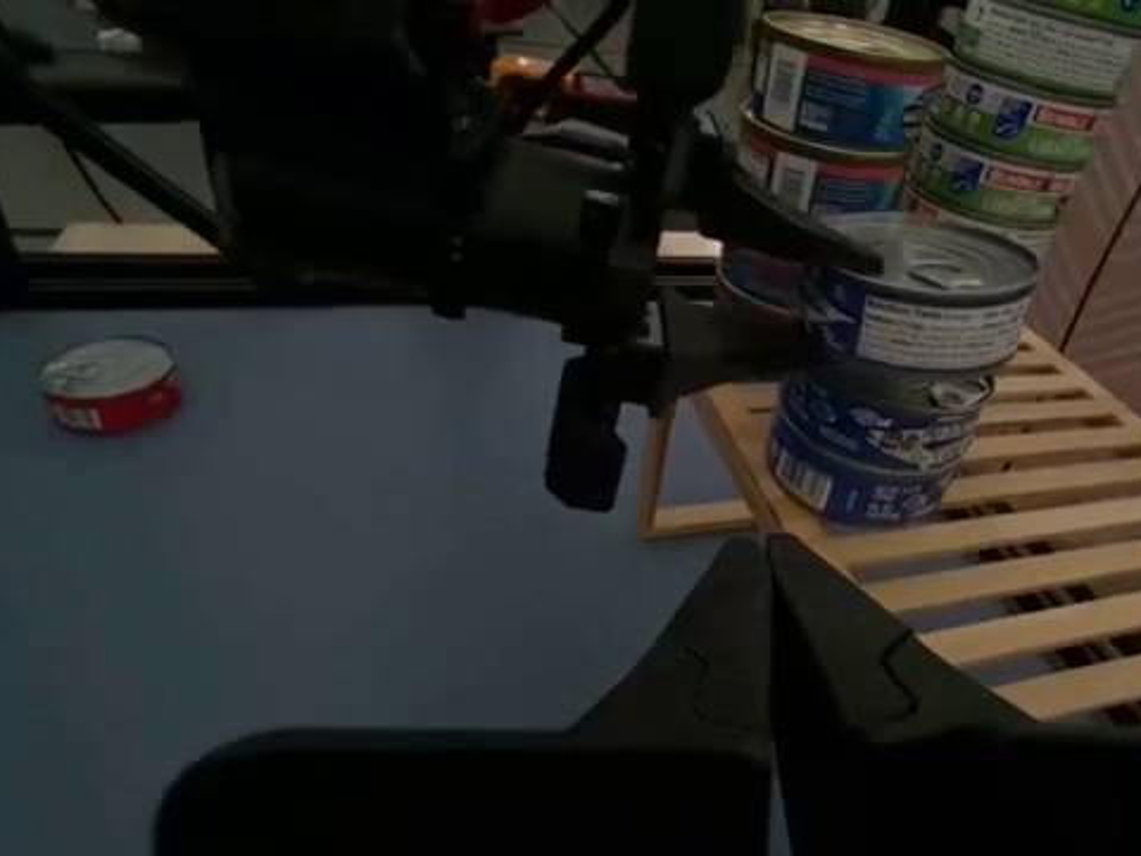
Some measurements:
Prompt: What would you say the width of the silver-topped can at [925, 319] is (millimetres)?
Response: 81

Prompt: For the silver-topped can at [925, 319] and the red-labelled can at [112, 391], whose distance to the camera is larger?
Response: red-labelled can

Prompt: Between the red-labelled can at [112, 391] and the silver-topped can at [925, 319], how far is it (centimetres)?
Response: 54.9

